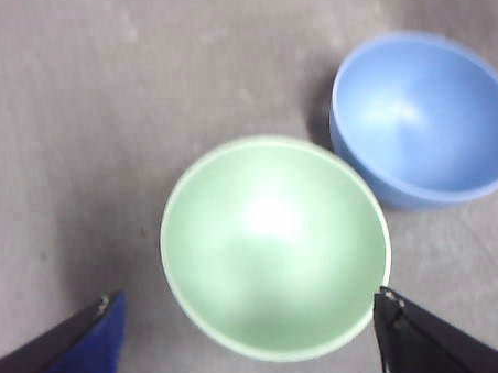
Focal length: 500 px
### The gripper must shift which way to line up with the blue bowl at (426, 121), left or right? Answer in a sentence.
Horizontally, the blue bowl at (426, 121) is offset from the gripper to the right.

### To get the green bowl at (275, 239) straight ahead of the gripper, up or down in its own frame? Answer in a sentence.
In gripper coordinates, pointing straight at the green bowl at (275, 239) requires the gripper to move down.

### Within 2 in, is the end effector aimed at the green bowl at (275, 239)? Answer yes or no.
No.

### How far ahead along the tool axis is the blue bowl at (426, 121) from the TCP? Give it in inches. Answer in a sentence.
For the fingertips to be even with the blue bowl at (426, 121), the arm must advance 13.6 in.

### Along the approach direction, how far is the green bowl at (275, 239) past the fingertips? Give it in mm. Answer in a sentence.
Along the tool axis, the green bowl at (275, 239) sits beyond the tool tip by 258 mm.

